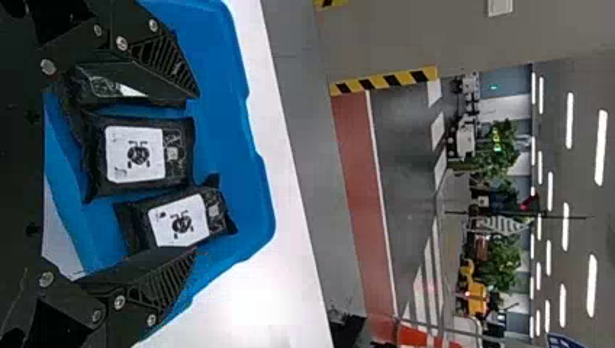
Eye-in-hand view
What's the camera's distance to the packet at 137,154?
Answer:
~32.4 cm
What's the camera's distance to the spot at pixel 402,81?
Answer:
~218.4 cm
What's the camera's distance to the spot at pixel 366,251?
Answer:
~312.7 cm
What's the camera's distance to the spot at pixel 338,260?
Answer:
~253.9 cm
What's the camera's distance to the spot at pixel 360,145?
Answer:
~311.4 cm
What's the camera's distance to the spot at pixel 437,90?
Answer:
~755.7 cm
